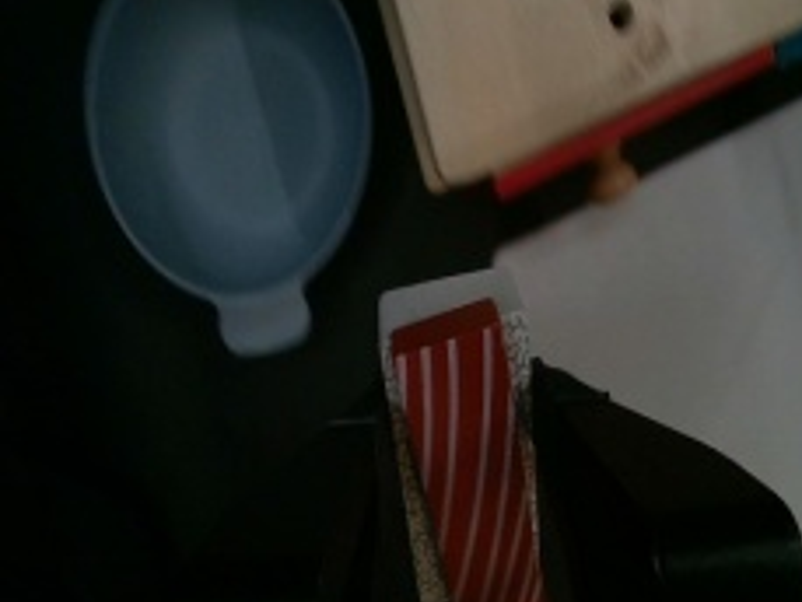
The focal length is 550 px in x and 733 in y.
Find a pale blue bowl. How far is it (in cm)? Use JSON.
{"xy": [229, 103], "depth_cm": 26.3}
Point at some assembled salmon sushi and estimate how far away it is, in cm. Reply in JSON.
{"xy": [460, 481], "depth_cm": 12.7}
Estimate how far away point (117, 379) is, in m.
0.29
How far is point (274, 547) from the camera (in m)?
0.08
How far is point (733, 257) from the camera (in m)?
0.31
